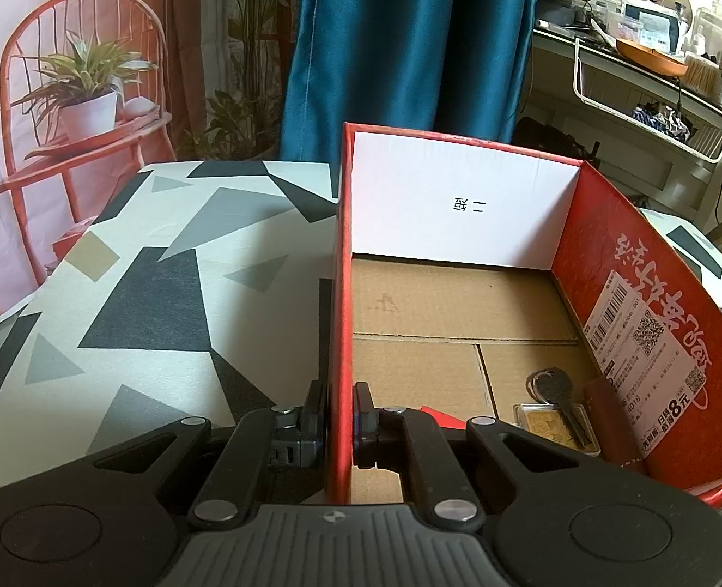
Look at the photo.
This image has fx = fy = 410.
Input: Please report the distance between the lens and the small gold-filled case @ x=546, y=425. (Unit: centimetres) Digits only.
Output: 25.9
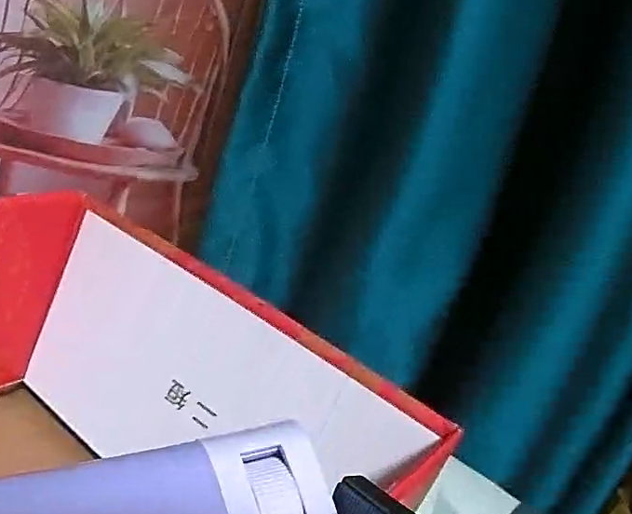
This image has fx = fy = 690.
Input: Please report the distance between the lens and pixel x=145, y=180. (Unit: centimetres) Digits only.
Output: 109.1
